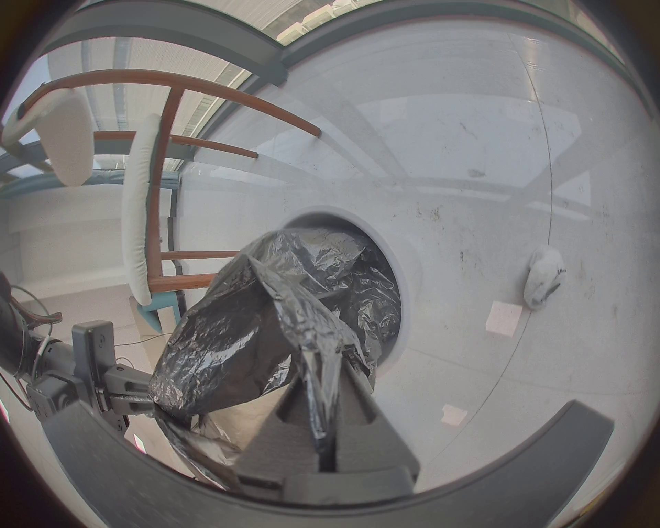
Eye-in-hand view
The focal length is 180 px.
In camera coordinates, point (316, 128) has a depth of 46.6 centimeters.
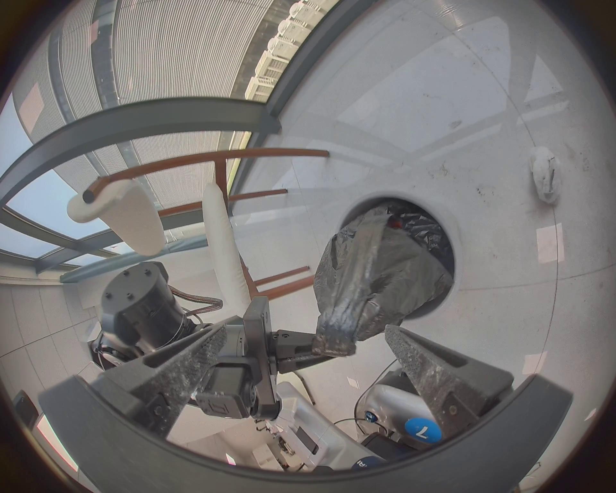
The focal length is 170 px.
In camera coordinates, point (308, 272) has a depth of 88.5 centimeters.
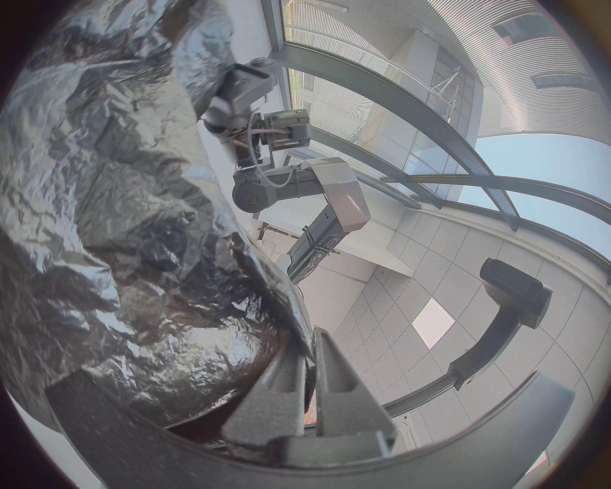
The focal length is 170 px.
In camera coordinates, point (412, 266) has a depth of 311.7 centimeters.
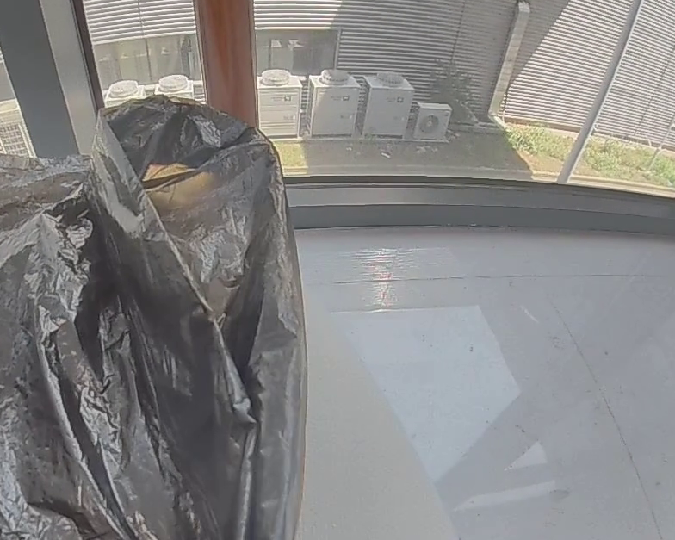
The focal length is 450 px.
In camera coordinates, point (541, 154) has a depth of 79.3 centimeters.
